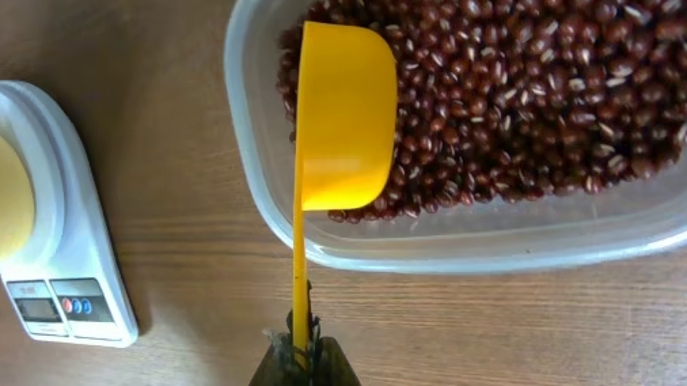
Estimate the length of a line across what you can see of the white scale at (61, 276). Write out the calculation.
Physical span ≈ 21.6 cm
Edges: (2, 82), (82, 342)
Span in pixels = sqrt((82 - 2)^2 + (342 - 82)^2) = 272 px
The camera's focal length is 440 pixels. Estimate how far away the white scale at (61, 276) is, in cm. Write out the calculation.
Distance from the camera = focal length * physical span / span in pixels = 440 * 21.6 / 272 = 34.9 cm
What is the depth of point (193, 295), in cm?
31.4
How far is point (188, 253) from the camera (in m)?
0.307
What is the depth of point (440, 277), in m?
0.223
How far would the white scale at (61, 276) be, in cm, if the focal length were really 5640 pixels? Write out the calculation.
Distance from the camera = focal length * physical span / span in pixels = 5640 * 21.6 / 272 = 447.9 cm
